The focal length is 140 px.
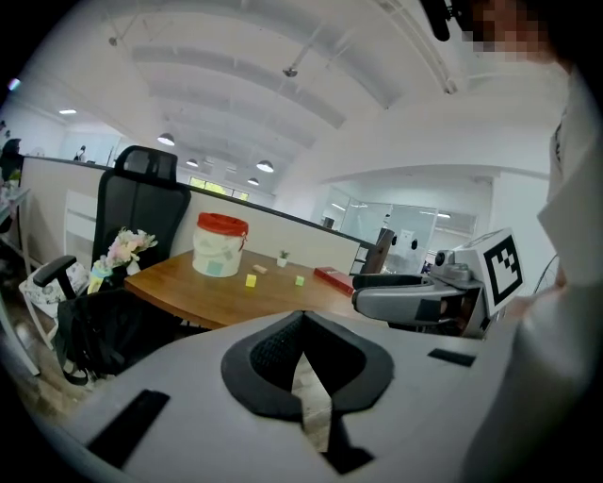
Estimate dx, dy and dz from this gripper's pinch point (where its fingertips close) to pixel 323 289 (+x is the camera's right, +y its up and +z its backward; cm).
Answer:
(9.0, -17.1, -52.1)

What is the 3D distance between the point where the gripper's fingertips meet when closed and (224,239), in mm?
407

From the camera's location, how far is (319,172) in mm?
3505

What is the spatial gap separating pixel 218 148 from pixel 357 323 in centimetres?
661.7

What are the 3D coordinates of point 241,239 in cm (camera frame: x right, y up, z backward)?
(-21.1, 0.4, -47.2)

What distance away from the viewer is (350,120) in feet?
8.967

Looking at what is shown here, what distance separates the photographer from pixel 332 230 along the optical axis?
3.931 feet

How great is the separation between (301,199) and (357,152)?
2155 mm

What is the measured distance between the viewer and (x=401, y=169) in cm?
167.2

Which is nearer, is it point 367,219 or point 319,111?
point 319,111

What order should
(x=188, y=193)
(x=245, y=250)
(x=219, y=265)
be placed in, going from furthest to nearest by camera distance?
(x=245, y=250), (x=188, y=193), (x=219, y=265)

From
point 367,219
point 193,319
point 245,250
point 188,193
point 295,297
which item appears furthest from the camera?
point 367,219

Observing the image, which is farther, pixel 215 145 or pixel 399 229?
pixel 215 145

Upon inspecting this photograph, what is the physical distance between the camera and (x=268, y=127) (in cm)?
346.9

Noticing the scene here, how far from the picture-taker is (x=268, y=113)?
2961mm

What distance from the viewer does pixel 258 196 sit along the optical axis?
18.245 feet

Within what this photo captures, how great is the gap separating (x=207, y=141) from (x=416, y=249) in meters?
7.511

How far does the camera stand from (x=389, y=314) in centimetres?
10.4

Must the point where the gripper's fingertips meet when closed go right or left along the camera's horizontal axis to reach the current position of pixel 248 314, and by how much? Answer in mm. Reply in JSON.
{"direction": "left", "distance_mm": 144}

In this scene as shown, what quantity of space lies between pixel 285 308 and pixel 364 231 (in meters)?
4.341

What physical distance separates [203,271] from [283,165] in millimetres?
5421

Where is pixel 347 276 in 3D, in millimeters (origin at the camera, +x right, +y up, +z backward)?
(270, -220, -821)

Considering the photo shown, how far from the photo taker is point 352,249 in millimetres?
1339

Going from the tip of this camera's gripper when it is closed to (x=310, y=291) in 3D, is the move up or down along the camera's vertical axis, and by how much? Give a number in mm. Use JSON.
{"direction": "down", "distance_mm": 158}

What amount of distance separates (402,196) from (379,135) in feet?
6.163

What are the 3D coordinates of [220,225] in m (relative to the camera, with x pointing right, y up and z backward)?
(-0.255, 0.045, -0.404)

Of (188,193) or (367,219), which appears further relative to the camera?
(367,219)
